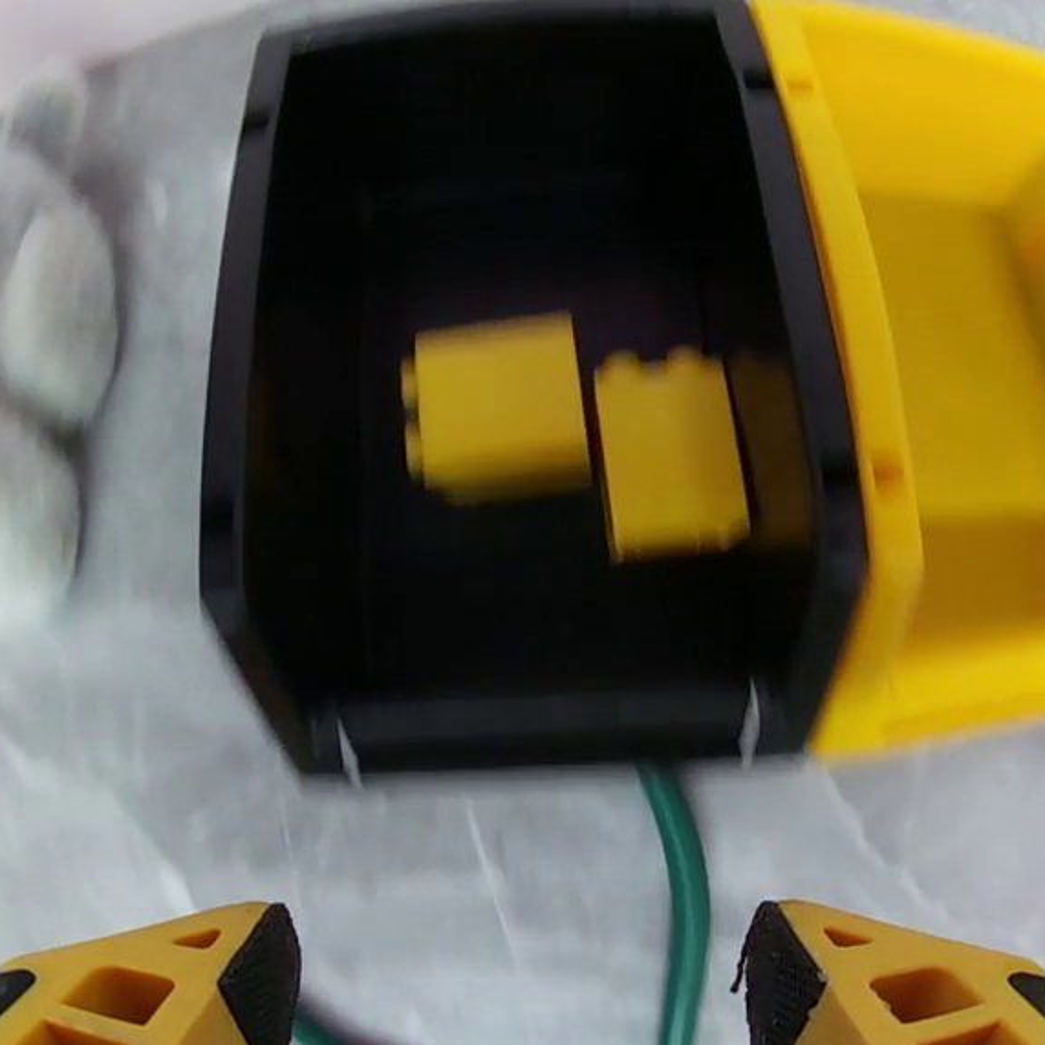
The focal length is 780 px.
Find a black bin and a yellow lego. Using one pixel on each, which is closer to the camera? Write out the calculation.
Black bin: at (460, 163), depth ~ 19.8 cm
Yellow lego: at (491, 392), depth ~ 17.3 cm
Compare the depths: 17.3 < 19.8
Closer: yellow lego
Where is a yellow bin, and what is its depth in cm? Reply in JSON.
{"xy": [1034, 379], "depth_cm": 19.8}
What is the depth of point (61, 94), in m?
0.200
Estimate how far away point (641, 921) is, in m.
0.194
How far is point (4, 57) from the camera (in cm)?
21.5
